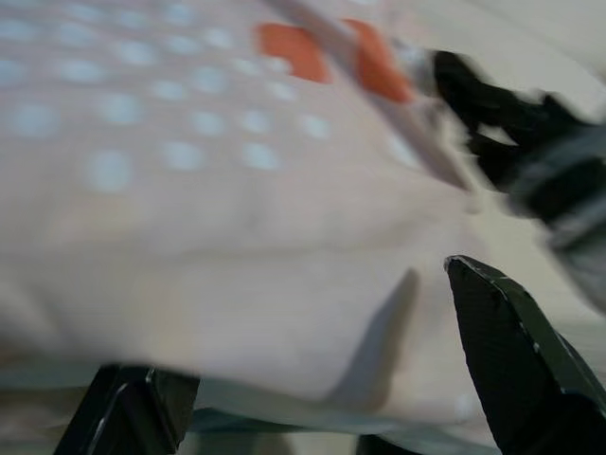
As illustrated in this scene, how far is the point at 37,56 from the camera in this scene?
0.100 m

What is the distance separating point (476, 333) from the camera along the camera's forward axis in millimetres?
89

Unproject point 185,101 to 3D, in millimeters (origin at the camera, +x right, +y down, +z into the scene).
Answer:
(-34, -35, 108)

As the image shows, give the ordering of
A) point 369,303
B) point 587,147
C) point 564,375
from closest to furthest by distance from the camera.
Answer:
1. point 564,375
2. point 369,303
3. point 587,147

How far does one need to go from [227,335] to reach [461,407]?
0.073 meters

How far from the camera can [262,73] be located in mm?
142

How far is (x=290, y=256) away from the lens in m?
0.094

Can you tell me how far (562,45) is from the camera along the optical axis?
33.82 inches

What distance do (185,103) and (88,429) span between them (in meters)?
0.081

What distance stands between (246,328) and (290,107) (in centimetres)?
8.0

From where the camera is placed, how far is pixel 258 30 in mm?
172

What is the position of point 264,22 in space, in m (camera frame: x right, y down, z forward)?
(-0.019, -0.096, 0.181)

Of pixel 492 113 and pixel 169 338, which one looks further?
pixel 492 113

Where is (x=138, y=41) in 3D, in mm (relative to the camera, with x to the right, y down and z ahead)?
(-54, -60, 124)

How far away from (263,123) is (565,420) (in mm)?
99

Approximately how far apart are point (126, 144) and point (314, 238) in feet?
0.165

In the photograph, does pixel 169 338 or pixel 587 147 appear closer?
pixel 169 338

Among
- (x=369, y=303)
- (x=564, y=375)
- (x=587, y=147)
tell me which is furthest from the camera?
(x=587, y=147)

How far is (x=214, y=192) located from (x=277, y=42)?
112 millimetres

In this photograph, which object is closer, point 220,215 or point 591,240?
point 220,215

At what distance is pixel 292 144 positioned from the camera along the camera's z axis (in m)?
0.116

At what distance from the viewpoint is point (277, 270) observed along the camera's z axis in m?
0.089

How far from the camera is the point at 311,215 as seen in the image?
107 millimetres
